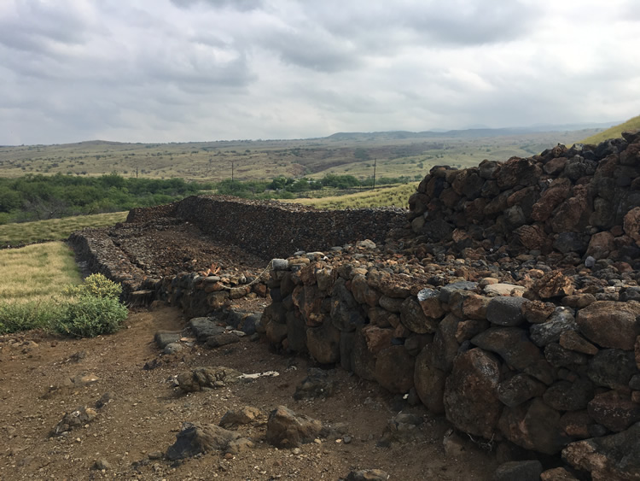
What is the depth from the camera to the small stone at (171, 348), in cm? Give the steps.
Edges: (163, 351), (182, 344)
Physical size across the view ≈ 34.5 cm
Size in the image = √((182 - 163)² + (351 - 344)²) = 20 px
Focal length ≈ 490 px
Distance from the camera = focal length × physical size / size in the image = 490 × 34.5 / 20 = 845.2 cm
